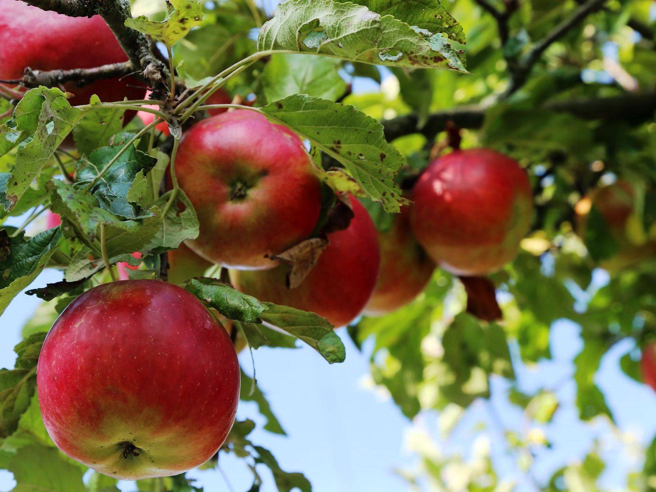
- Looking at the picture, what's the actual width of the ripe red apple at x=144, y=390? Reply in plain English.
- It's about 74 mm across.
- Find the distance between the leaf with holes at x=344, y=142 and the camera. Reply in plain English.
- The leaf with holes at x=344, y=142 sits about 441 mm away.
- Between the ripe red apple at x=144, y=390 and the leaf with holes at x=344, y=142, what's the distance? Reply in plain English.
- Somewhere around 129 mm.
